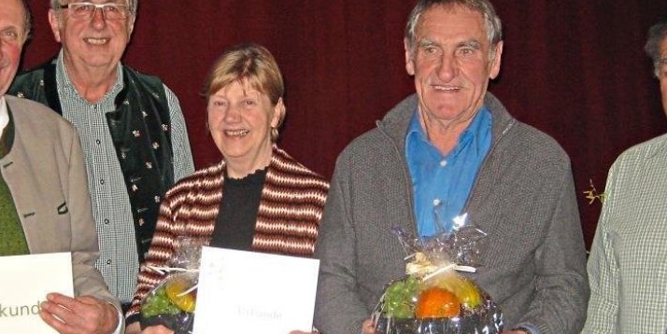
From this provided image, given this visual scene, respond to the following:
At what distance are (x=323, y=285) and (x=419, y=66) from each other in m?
0.81

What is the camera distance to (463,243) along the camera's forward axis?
258 cm

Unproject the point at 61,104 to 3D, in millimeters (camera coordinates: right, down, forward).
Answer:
(-1186, -271, 3687)

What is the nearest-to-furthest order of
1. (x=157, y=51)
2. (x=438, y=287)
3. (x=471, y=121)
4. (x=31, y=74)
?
(x=438, y=287) → (x=471, y=121) → (x=31, y=74) → (x=157, y=51)

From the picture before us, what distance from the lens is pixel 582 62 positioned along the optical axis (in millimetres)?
6067

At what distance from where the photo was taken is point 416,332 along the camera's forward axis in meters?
2.42

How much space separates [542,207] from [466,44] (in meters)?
0.60

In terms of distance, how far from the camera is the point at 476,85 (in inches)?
114

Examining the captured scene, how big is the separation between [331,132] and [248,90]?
2498 mm

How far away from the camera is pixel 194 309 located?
2913 millimetres

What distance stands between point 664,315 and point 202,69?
3.59 meters

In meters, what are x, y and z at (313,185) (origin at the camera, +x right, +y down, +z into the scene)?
(-0.08, 0.07, 3.31)

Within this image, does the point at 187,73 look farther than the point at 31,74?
Yes

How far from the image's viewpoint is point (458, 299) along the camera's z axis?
248cm

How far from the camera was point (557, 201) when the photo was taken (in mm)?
2808

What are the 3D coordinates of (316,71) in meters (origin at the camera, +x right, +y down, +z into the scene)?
(-0.12, -0.64, 5.75)

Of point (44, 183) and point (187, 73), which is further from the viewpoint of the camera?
point (187, 73)

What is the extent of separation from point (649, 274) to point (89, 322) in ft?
6.13

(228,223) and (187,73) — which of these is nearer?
(228,223)

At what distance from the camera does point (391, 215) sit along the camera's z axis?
9.31 feet

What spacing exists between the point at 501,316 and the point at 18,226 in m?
1.64

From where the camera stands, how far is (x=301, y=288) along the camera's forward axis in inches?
112

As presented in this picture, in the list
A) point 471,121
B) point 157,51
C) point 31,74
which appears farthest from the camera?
point 157,51
